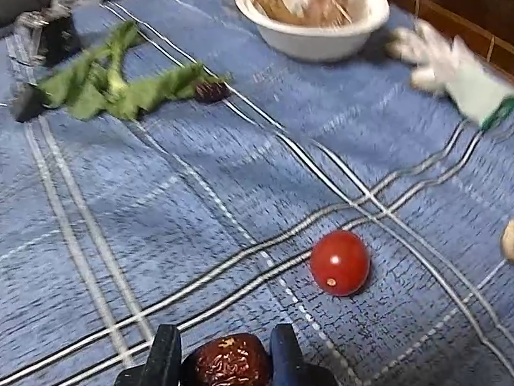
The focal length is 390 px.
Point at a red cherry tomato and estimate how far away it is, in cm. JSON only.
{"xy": [339, 263], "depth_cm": 17.1}
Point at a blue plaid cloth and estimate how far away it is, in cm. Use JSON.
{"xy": [101, 202], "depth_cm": 22.9}
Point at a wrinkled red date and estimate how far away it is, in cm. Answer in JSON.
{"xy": [225, 370], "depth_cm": 10.6}
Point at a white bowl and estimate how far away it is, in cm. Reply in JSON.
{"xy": [315, 31], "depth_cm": 28.9}
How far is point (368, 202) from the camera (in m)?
0.225
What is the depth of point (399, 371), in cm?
15.7
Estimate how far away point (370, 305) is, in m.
0.180
